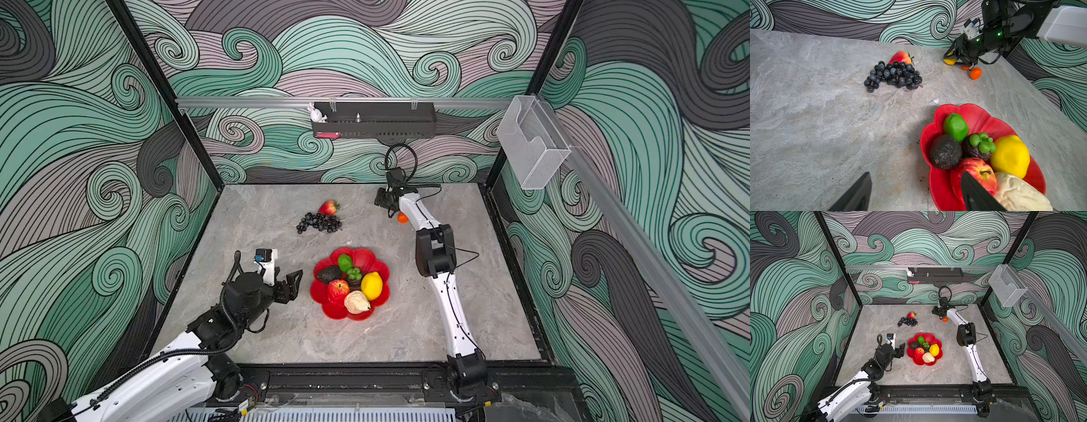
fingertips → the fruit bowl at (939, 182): 14 centimetres
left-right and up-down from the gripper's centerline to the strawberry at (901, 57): left: 4 centimetres, then up: 6 centimetres
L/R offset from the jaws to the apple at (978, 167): right: 11 centimetres
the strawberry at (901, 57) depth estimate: 37 centimetres
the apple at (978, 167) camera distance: 20 centimetres
